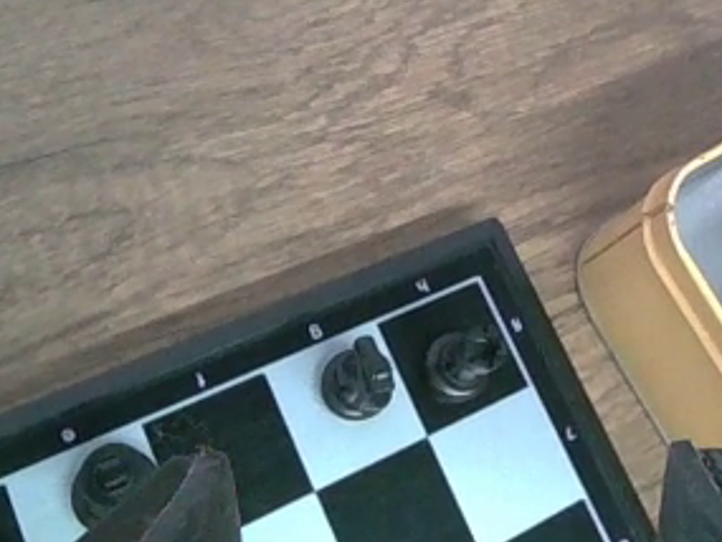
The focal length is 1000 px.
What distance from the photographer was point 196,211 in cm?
28.2

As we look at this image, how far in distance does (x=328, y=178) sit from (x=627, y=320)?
3.74 inches

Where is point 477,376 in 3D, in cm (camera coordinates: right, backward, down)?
(3.1, -26.2, 2.7)

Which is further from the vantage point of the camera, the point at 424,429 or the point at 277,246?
the point at 277,246

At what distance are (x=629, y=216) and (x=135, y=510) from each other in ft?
0.68

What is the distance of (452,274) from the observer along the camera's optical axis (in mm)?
274

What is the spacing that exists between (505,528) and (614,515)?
0.100 feet

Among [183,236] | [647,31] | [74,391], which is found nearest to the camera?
[74,391]

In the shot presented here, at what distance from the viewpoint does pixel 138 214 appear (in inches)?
10.97

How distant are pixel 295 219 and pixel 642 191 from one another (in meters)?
0.11

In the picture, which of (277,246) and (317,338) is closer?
(317,338)

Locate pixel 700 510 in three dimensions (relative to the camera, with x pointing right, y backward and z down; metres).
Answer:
(0.028, -0.082, 0.020)

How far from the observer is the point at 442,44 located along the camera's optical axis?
0.31m

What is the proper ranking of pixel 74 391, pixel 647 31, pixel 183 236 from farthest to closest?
1. pixel 647 31
2. pixel 183 236
3. pixel 74 391

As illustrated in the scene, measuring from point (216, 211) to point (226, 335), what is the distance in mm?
41

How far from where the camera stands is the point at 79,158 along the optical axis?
0.918 feet

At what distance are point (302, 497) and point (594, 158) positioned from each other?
0.462 ft

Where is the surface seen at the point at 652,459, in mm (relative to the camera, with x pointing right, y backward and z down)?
(84, -288, 54)

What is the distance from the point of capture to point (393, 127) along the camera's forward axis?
11.86 inches

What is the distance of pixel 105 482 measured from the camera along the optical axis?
0.24 metres

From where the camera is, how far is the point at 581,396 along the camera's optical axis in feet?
0.90

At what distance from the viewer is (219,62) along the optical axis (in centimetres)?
29.6

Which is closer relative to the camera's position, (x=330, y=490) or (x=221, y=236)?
(x=330, y=490)
